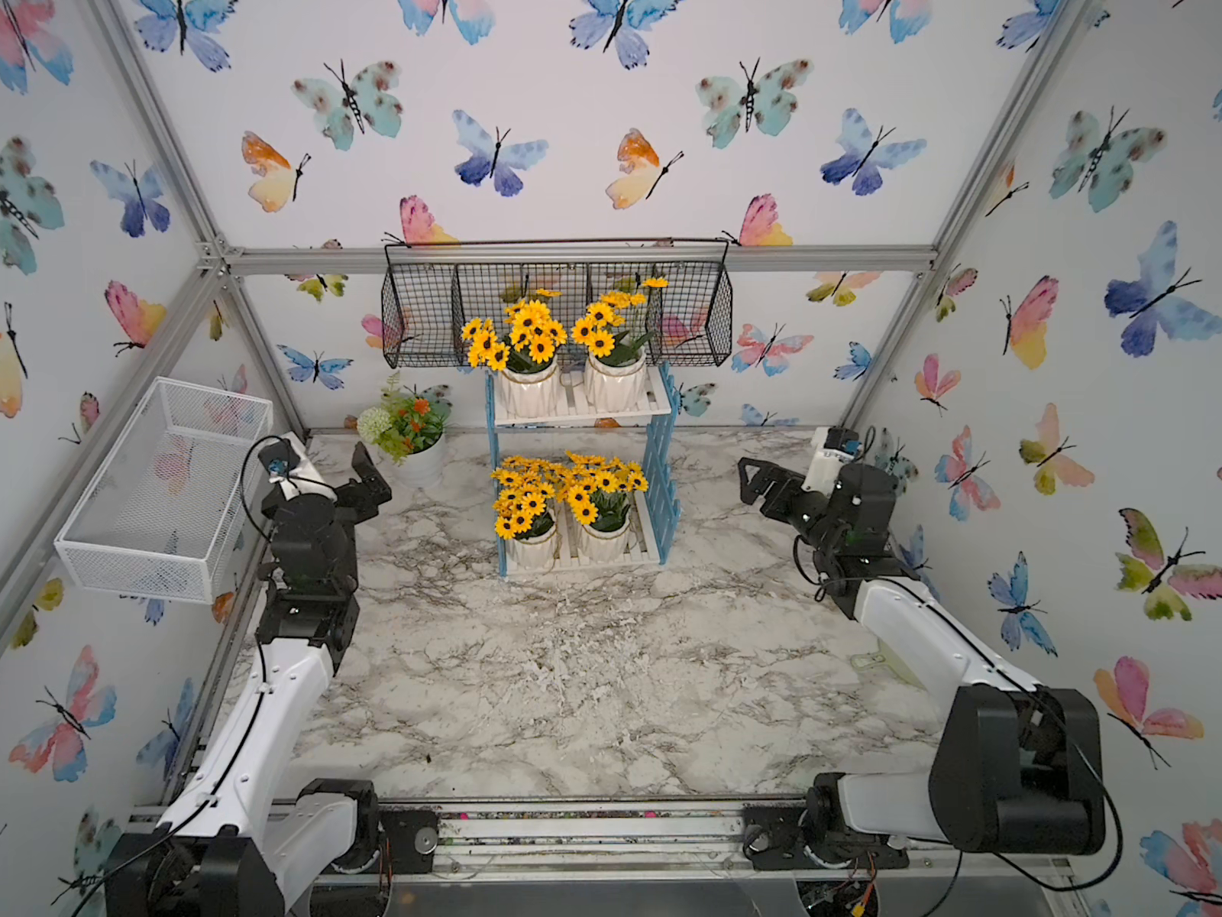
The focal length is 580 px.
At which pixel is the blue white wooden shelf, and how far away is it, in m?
(635, 438), 1.223 m
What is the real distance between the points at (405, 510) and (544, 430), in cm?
35.3
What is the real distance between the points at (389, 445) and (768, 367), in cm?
75.2
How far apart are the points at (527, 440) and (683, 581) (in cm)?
45.1
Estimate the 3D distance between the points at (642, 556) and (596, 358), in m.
0.37
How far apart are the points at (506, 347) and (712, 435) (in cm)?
62.1
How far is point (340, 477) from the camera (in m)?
1.17
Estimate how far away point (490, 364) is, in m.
0.78
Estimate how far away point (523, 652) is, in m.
0.92
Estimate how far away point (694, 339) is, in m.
1.12
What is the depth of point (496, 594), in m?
0.99
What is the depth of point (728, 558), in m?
1.03
